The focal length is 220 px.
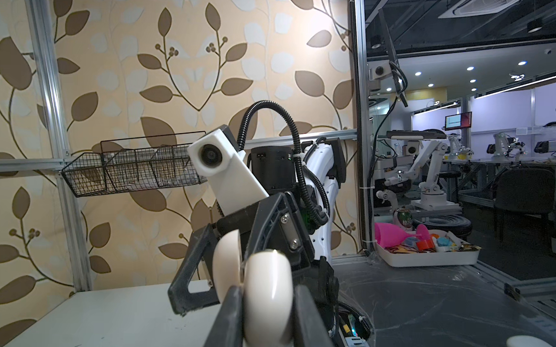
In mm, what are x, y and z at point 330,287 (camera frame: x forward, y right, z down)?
(405, 97, 199)

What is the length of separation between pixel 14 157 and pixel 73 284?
1.381ft

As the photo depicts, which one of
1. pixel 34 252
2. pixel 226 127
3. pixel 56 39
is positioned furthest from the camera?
pixel 56 39

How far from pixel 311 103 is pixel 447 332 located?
2.118ft

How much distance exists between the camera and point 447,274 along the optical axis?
0.624 meters

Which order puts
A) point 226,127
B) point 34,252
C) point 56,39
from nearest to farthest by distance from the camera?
1. point 226,127
2. point 34,252
3. point 56,39

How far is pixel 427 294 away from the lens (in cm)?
55.3

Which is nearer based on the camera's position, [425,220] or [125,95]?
[125,95]

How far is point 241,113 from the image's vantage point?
73.8cm

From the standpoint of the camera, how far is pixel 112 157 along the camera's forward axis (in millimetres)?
682

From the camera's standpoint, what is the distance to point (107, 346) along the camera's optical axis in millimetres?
464

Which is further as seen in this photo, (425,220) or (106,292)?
(425,220)

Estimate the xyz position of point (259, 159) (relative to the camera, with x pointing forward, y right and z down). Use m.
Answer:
(0.284, -0.024, -0.017)

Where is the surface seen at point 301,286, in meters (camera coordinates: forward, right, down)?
(0.090, 0.010, 0.044)

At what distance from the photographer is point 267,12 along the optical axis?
0.730 m

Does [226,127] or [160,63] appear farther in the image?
[160,63]

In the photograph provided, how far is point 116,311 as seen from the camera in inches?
22.78

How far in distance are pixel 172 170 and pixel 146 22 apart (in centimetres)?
47.9

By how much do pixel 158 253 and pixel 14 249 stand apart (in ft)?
1.187

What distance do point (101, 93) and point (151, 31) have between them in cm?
26.1

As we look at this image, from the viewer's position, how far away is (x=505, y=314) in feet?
1.554

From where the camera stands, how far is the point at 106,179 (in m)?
0.690

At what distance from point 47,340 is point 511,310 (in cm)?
106.3
